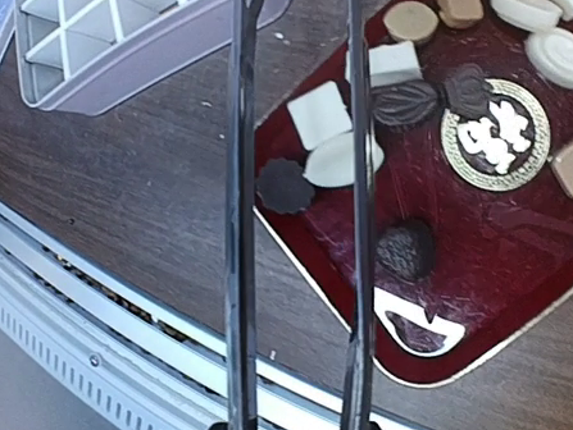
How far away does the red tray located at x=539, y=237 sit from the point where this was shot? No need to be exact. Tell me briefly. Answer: Looks like 0.19 meters.
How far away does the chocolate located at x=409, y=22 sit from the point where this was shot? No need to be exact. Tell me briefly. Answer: Looks like 0.19 meters.
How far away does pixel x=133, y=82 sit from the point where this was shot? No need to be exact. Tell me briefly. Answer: Looks like 0.26 meters.
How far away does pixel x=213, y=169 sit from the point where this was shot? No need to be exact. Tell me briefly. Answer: Looks like 0.26 meters.
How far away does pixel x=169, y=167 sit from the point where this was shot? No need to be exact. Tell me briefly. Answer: Looks like 0.27 meters.
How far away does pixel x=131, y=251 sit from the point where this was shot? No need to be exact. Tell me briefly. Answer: Looks like 0.29 meters.
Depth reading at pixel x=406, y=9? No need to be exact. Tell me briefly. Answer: Roughly 0.19 meters from the viewpoint.
